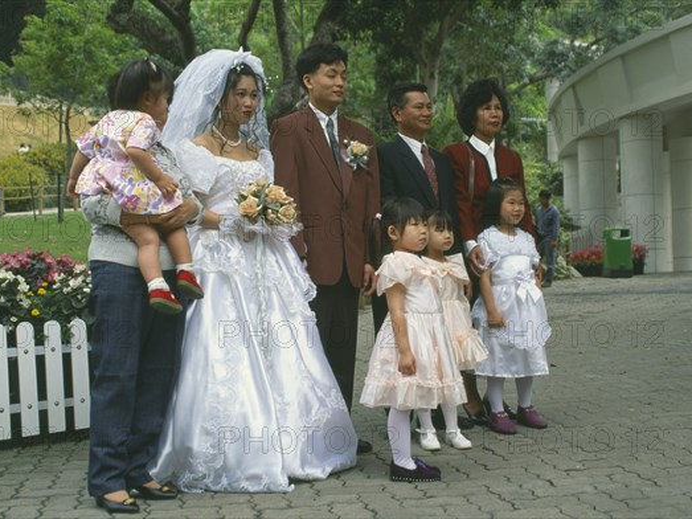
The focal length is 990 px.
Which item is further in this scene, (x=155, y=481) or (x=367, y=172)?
(x=367, y=172)

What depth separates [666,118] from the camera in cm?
2942

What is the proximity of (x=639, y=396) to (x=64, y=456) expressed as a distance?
14.9ft

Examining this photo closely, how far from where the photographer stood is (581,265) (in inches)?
1070

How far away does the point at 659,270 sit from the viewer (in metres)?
29.9

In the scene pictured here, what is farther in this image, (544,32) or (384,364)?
(544,32)

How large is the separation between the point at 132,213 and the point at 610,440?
3.39m

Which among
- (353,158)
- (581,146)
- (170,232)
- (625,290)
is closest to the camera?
(170,232)

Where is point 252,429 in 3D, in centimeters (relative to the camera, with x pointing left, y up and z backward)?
(50, -90, -527)

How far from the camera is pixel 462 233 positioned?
688 centimetres

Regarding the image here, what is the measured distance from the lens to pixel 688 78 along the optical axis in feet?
84.4

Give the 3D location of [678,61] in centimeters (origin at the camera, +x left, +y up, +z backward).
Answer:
(-869, 518, -2592)

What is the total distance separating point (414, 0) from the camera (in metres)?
20.8

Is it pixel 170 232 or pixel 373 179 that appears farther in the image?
pixel 373 179

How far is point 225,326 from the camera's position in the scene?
5.49m

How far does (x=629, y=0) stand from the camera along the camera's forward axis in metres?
32.6

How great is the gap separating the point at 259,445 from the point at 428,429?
4.44 feet

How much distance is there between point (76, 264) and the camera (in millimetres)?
7746

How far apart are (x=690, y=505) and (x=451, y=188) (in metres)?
2.90

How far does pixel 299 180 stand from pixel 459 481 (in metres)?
2.06

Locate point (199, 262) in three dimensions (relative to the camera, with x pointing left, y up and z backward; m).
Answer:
(0.83, -0.02, -5.58)

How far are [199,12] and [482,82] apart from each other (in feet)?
115

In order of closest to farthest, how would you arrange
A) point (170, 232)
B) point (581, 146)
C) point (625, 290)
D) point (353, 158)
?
point (170, 232) < point (353, 158) < point (625, 290) < point (581, 146)
